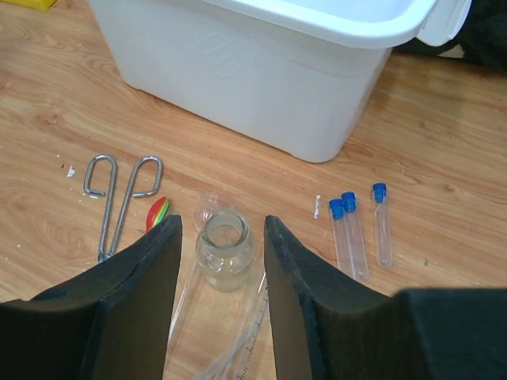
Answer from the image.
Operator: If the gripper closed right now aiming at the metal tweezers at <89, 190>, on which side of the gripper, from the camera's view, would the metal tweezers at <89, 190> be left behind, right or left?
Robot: left
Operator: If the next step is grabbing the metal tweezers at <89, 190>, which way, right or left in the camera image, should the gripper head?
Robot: left
